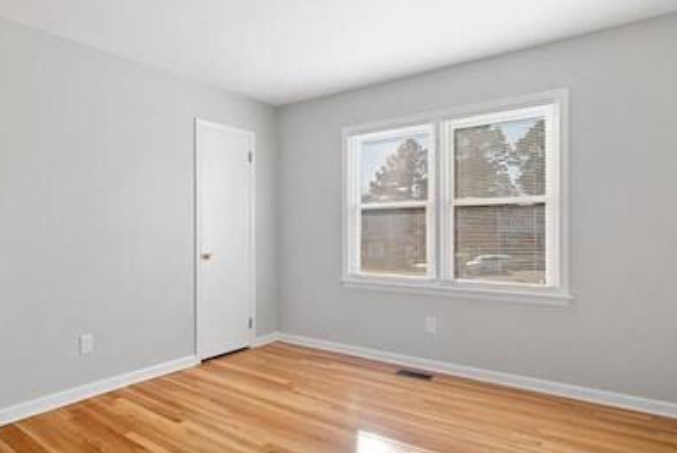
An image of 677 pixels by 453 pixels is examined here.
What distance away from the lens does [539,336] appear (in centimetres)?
344

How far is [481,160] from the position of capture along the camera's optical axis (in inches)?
146

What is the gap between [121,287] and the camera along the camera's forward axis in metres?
3.24

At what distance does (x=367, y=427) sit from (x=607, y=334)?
5.69ft

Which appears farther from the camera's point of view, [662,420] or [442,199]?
[442,199]

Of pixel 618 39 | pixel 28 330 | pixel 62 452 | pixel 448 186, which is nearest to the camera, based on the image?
pixel 62 452

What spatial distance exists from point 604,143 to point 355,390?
93.9 inches

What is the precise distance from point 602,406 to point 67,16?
13.9 ft

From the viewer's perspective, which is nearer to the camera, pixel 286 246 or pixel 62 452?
pixel 62 452

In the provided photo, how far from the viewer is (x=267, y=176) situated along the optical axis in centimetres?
466

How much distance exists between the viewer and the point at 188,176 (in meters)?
3.79

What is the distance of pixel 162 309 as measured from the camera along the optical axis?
3.55 meters

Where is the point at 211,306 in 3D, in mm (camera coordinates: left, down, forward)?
(1179, 727, 3985)

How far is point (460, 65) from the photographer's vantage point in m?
3.77

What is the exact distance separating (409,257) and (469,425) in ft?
5.13

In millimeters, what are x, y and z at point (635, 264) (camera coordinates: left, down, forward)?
(-1863, 241, 3142)

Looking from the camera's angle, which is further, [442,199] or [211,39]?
[442,199]

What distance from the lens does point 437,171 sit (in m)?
3.86

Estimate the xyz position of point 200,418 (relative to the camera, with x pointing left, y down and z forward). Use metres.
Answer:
(0.88, 1.20, 2.73)

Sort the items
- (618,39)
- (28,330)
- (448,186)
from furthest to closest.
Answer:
1. (448,186)
2. (618,39)
3. (28,330)

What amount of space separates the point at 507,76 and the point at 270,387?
293 centimetres

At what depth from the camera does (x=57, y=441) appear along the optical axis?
235 cm

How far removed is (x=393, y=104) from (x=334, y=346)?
233 cm
